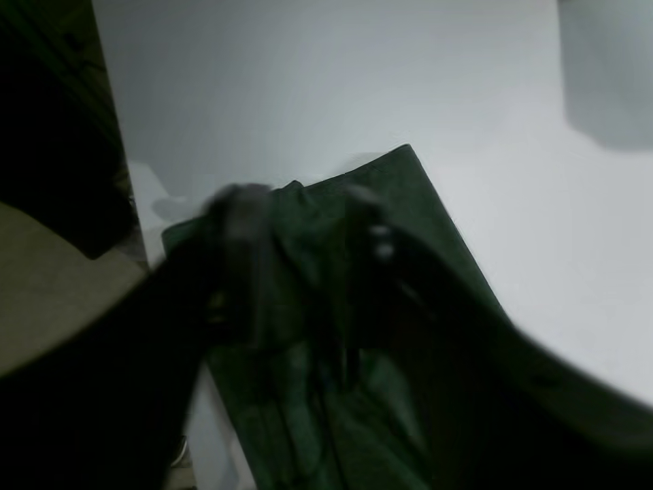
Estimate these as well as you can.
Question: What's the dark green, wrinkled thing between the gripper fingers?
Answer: It's a piece of dark green fabric, possibly a garment.

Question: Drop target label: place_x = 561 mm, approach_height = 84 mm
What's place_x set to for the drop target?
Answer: place_x is set to 561 mm.

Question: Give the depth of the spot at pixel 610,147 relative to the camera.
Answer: It's 30.1 cm away.

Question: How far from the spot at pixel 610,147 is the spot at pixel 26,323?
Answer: I'd say 134.6 cm.

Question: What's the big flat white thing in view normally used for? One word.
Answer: Worksurface

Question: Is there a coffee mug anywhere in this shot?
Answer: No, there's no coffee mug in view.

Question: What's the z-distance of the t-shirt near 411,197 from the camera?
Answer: The depth is 29.2 cm.

